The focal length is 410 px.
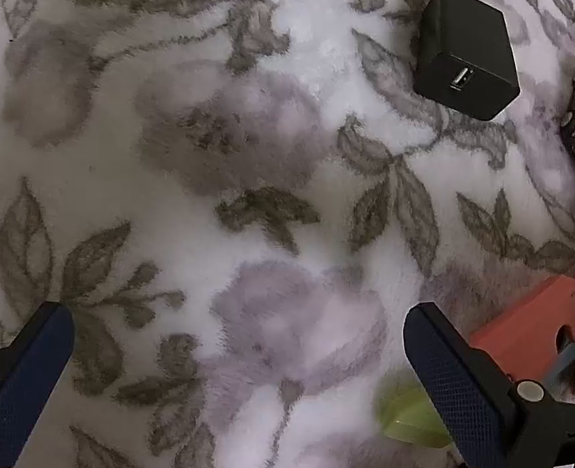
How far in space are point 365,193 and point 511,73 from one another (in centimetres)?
8.4

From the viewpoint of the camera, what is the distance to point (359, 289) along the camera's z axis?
5.69 inches

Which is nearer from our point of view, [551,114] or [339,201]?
[339,201]

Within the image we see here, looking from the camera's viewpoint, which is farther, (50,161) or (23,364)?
(50,161)

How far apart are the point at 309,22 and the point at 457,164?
8.9 centimetres

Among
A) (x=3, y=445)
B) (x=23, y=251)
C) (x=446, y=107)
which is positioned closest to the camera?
(x=3, y=445)

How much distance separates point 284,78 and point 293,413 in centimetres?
12.6

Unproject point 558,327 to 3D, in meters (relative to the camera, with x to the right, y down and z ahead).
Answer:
(0.112, 0.041, 0.137)

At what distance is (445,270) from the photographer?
0.499 feet

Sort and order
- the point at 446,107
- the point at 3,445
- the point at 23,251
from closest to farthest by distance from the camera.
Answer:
the point at 3,445, the point at 23,251, the point at 446,107

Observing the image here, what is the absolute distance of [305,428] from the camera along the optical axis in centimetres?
13.3

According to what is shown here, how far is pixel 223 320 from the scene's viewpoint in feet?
0.44

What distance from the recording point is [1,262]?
122 millimetres

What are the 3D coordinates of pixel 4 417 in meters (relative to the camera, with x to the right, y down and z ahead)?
(-0.057, 0.041, 0.063)

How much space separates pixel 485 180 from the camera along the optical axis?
0.535 ft

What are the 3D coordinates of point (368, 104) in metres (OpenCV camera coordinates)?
(0.034, -0.052, 0.158)

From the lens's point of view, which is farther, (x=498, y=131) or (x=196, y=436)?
(x=498, y=131)

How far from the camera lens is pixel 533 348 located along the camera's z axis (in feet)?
0.44

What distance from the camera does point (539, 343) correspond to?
134mm

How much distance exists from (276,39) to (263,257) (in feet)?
0.30

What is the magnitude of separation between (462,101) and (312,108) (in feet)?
0.23

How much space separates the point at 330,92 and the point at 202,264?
84mm

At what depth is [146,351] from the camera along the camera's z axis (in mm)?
128
